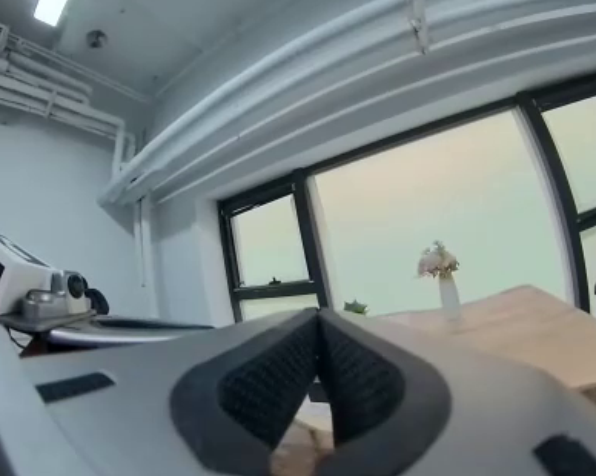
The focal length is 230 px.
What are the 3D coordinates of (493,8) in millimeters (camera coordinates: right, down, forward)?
(901, -1027, 516)

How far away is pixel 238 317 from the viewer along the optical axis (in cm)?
217.2

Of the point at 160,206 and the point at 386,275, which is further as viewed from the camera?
the point at 160,206

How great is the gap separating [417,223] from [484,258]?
0.495m

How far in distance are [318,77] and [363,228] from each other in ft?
3.413

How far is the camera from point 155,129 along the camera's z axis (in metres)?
2.258

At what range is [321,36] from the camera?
761 mm

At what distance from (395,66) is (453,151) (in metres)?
0.679

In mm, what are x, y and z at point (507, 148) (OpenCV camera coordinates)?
(1338, -525, 1060)

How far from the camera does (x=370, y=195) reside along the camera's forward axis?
1.573 meters

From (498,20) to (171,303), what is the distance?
10.875 ft

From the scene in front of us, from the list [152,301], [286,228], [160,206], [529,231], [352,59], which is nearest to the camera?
[352,59]

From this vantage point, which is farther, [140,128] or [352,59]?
[140,128]

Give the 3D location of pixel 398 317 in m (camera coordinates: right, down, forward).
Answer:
(0.489, 0.406, 1.085)

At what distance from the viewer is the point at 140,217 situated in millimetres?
2219

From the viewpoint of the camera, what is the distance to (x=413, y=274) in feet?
4.757

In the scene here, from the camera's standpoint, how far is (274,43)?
1428 millimetres

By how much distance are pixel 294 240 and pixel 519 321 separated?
1.561 meters

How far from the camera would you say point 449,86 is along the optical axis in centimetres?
95.0

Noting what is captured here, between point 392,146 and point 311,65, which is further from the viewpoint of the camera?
point 392,146

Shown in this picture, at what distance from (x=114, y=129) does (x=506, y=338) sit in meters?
3.280

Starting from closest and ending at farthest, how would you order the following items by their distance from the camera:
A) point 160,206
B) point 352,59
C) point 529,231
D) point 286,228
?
1. point 352,59
2. point 529,231
3. point 286,228
4. point 160,206

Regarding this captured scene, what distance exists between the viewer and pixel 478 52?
2.688ft
